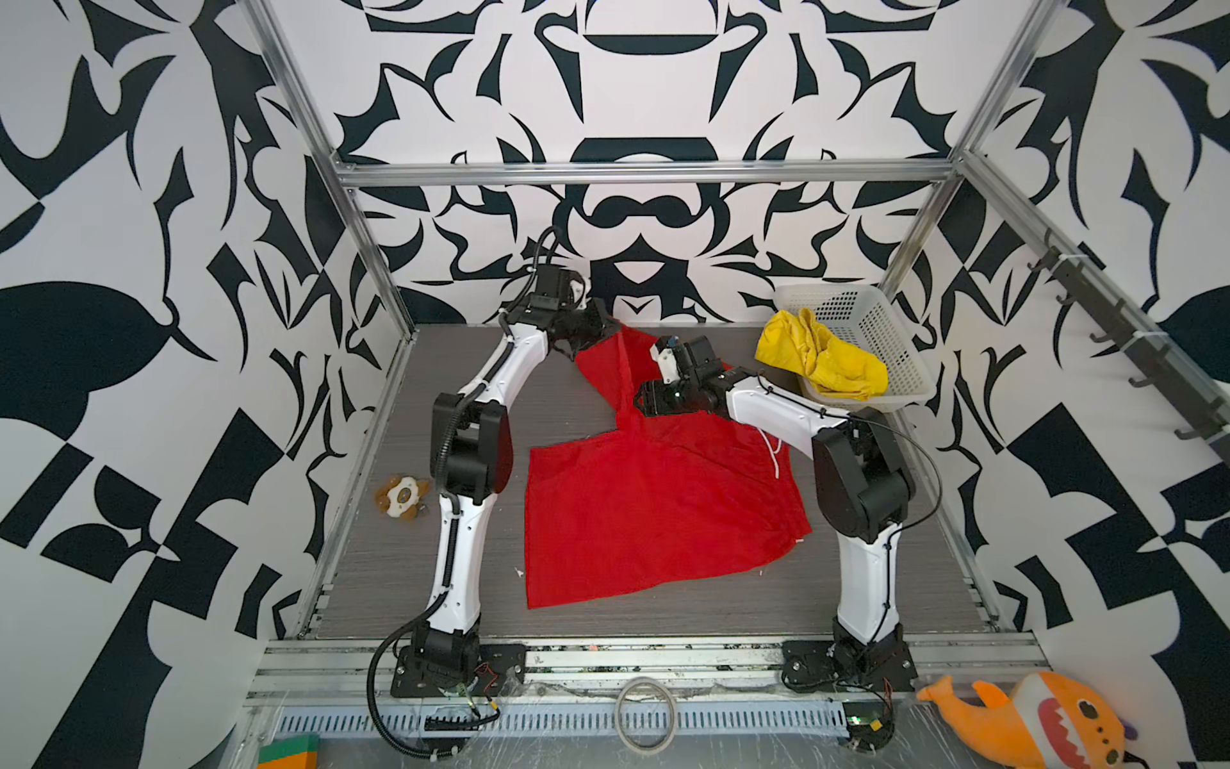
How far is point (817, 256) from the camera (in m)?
1.145
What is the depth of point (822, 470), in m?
0.554
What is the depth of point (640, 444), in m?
0.999
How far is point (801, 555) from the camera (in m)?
0.883
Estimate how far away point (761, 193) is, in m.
1.020
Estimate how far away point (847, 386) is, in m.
0.961
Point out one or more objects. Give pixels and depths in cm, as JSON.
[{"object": "aluminium frame crossbar", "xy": [889, 167], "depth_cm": 113.0}, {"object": "brown white paw toy", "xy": [403, 497], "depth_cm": 90.5}]
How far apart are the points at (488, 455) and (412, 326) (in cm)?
80.8
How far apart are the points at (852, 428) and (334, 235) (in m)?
1.033
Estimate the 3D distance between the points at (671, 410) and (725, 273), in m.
0.464
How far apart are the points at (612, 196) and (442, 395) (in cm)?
61.0
